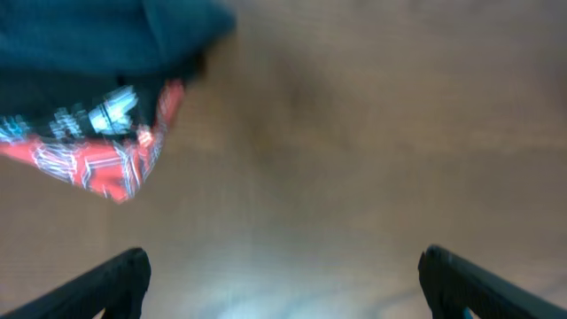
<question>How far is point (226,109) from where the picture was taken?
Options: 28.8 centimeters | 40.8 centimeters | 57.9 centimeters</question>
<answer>40.8 centimeters</answer>
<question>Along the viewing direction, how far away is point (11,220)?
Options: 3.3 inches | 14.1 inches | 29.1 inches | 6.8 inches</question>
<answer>14.1 inches</answer>
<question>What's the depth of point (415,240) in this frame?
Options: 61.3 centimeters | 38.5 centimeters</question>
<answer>38.5 centimeters</answer>
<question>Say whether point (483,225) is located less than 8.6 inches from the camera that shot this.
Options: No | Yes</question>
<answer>No</answer>
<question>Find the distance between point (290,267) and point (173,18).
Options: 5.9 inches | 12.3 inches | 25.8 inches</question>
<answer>12.3 inches</answer>
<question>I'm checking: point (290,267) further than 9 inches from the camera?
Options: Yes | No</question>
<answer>Yes</answer>
